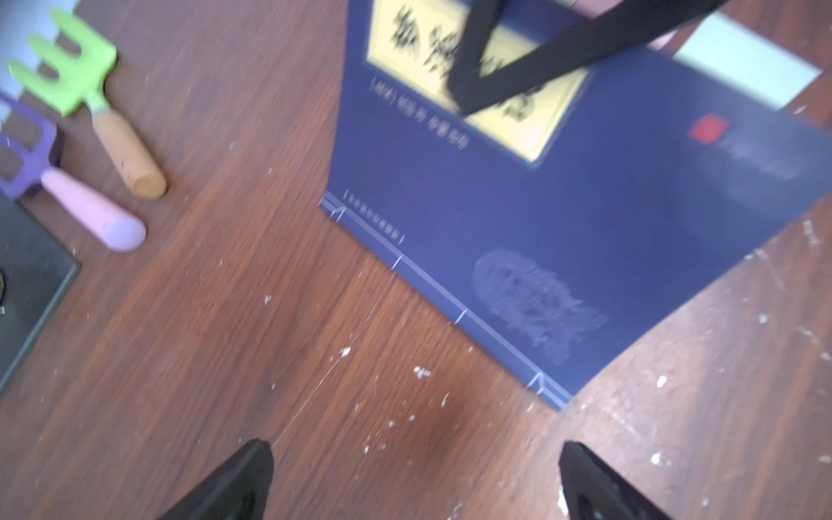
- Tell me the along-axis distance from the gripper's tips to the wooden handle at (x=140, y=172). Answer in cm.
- 15.6cm
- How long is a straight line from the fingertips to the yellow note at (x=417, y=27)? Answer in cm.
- 14.7cm
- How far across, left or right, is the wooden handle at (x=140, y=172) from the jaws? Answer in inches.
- Left by 7.8in
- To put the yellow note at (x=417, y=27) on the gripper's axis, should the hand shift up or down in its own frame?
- Up
